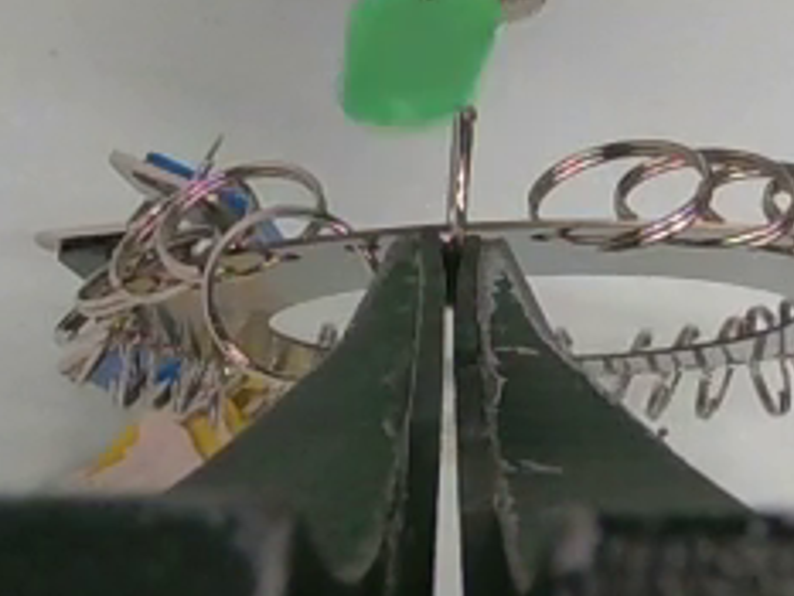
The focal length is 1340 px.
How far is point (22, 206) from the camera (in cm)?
32.2
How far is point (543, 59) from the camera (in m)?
0.34
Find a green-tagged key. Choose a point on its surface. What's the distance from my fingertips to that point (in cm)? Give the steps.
Where the fingertips would meet: pixel (449, 267), depth ≈ 14.9 cm
Green-tagged key: pixel (420, 32), depth ≈ 19.3 cm
Ahead = object depth − fingertip depth = 19.3 − 14.9 = 4.4 cm
Right of the fingertips ≈ -0.5 cm
Down from the fingertips ≈ -2.9 cm
Distance = √(ahead² + right² + down²) = √(4.4² + (-0.5)² + (-2.9)²) = 5.3 cm
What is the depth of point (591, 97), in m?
0.34
